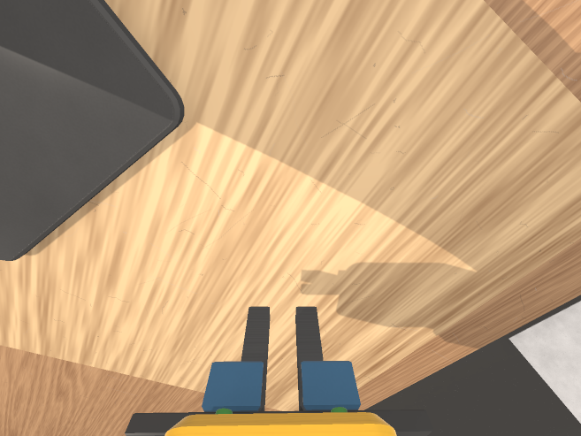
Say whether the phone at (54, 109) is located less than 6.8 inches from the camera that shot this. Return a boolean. true
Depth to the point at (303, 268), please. 5.9 inches
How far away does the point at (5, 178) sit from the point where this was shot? 4.3 inches
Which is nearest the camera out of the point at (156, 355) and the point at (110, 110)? the point at (110, 110)
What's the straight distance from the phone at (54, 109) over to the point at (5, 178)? 1.8 inches
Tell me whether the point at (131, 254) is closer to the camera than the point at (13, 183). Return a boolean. false
